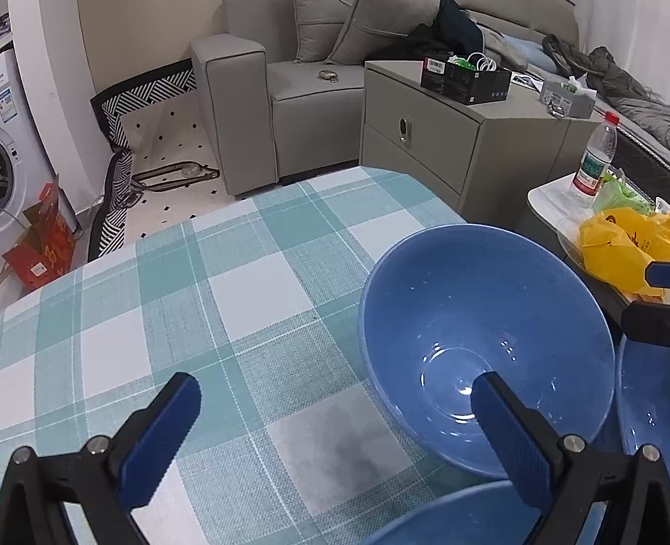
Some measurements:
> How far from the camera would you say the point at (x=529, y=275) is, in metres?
0.208 m
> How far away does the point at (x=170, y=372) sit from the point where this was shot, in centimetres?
22.8 cm
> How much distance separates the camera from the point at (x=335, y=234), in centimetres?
33.2 cm
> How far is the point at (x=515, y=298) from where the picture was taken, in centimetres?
21.6 cm
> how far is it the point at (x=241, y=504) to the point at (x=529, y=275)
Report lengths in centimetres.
25.9 cm
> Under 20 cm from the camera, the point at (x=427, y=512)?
yes
